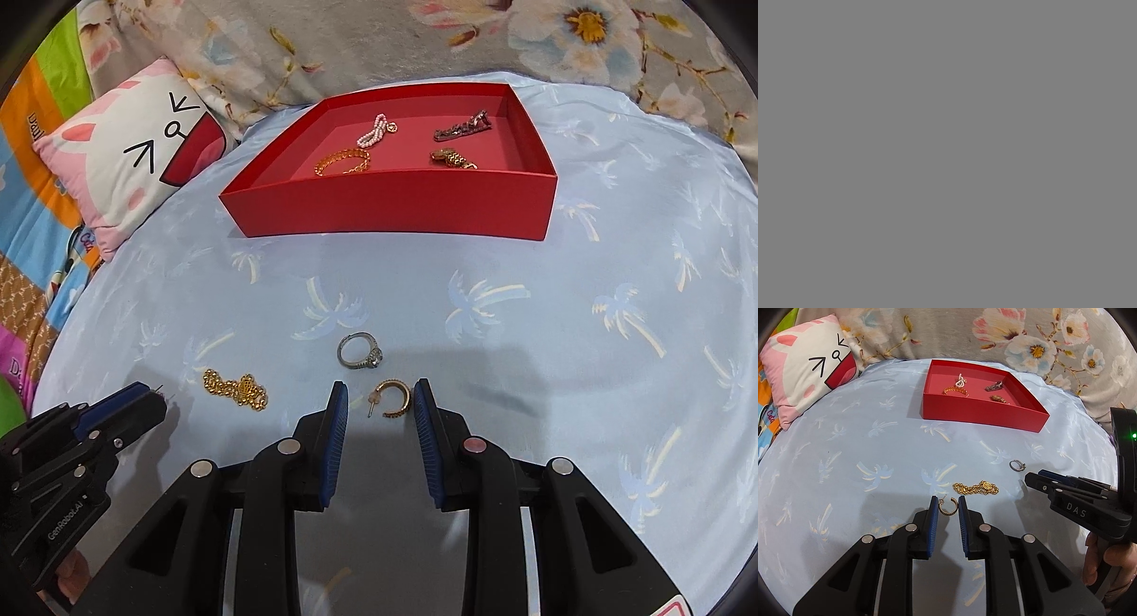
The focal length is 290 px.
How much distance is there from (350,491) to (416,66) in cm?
53.9

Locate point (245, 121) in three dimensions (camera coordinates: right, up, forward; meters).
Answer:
(-0.285, 0.414, 0.468)

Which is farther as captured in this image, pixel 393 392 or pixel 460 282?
pixel 460 282

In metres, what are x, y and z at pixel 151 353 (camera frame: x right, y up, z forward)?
(-0.186, -0.028, 0.183)

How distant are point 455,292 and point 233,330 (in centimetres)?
14.0

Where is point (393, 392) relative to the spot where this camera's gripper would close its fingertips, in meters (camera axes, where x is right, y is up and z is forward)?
(0.005, 0.003, 0.002)

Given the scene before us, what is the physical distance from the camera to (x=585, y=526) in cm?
4.6

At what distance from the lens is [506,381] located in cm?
12.2

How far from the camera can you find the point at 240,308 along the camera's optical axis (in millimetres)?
185

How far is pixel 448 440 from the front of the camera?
0.083m

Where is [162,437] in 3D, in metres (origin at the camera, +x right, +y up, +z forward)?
(-0.140, -0.076, 0.138)

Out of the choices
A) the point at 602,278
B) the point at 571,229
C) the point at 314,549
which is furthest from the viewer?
the point at 571,229

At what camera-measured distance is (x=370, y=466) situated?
11.4 centimetres

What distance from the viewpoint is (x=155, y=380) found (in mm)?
166

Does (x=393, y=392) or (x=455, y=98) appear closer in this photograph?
(x=393, y=392)

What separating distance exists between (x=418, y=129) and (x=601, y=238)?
0.241m

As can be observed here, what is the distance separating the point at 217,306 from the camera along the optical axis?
0.193m

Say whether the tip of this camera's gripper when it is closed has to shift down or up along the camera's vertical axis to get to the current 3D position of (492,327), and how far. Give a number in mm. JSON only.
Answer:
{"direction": "up", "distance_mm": 32}

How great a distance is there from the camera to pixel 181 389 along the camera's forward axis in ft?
0.514

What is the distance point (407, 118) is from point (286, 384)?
348 mm

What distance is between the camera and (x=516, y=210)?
0.153 m

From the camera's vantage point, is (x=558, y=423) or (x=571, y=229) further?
(x=571, y=229)

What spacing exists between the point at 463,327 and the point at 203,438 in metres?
0.155

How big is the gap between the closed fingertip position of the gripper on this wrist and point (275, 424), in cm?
5.7

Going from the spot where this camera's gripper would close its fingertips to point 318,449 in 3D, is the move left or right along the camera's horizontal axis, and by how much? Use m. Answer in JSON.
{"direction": "left", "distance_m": 0.020}

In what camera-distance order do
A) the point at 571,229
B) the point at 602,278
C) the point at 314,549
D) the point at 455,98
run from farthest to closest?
the point at 455,98, the point at 571,229, the point at 602,278, the point at 314,549

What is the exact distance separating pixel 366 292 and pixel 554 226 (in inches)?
5.40
